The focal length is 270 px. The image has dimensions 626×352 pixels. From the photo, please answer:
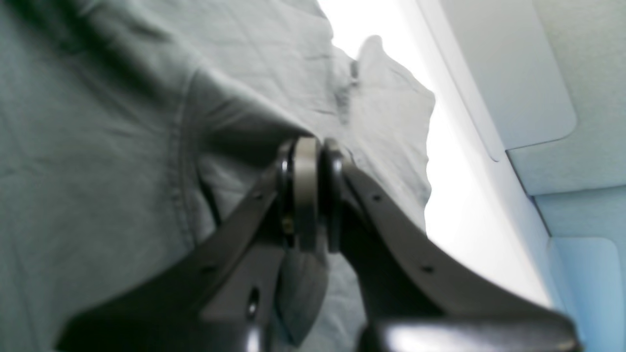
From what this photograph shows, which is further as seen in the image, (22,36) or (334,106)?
(334,106)

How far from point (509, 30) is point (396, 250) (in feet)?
1.54

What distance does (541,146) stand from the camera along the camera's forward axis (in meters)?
0.44

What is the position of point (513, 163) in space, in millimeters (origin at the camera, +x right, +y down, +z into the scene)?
(358, -23, 478)

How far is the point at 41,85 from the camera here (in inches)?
5.40

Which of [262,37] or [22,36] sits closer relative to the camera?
[22,36]

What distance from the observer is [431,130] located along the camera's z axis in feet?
1.13

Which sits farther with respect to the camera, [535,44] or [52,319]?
[535,44]

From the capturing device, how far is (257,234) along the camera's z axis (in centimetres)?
7.1

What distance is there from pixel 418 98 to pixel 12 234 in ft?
1.20

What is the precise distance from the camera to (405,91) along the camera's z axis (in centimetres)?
32.0

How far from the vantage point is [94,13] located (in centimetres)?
15.0

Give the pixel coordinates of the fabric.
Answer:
[267,121]

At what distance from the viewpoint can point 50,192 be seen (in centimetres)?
13.3

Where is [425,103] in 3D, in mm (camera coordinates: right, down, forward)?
(142, -93, 341)

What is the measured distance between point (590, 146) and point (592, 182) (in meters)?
0.07

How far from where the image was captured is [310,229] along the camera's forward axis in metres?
0.10

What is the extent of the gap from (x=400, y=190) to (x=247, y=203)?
224 mm
